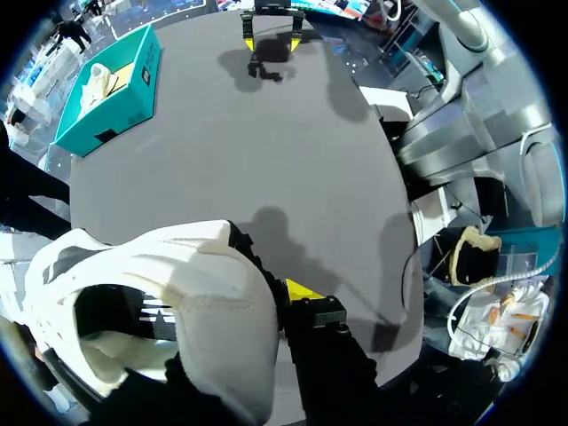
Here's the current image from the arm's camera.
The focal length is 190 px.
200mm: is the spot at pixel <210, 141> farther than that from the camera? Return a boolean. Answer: True
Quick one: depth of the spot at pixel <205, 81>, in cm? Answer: Estimated at 39.5cm.
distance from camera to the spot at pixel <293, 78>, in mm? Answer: The camera is 429mm from the spot at pixel <293, 78>.
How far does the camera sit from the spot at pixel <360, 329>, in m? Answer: Approximately 0.380m.
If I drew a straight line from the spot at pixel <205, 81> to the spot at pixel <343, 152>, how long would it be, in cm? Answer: 41.9cm
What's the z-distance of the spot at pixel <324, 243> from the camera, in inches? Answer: Its depth is about 15.4in.
